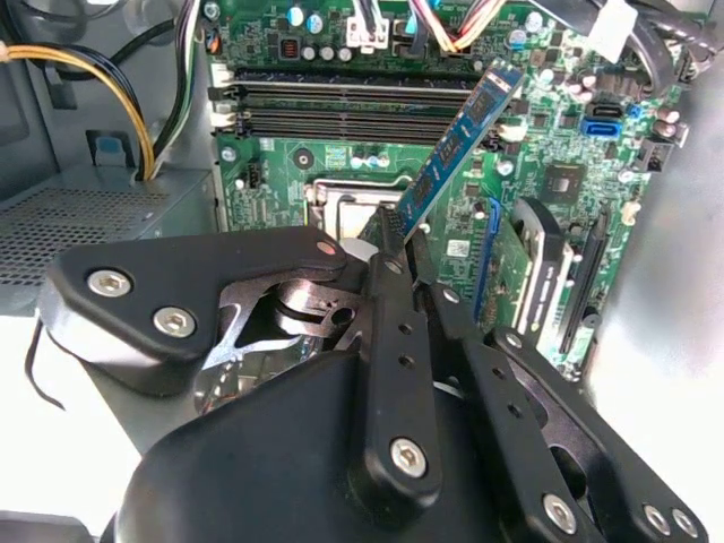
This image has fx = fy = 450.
**Question:** The spot at (x=722, y=336) vs the spot at (x=658, y=231), which is nearer the lens?
**Answer:** The spot at (x=722, y=336).

**Question:** Of the two, the spot at (x=181, y=430) and the long black slot rails located at (x=341, y=119), which one is farther back?
**Answer:** The long black slot rails located at (x=341, y=119).

**Question:** Work out whether the spot at (x=196, y=95) or the spot at (x=234, y=235) is the more distant one.
**Answer:** The spot at (x=196, y=95).

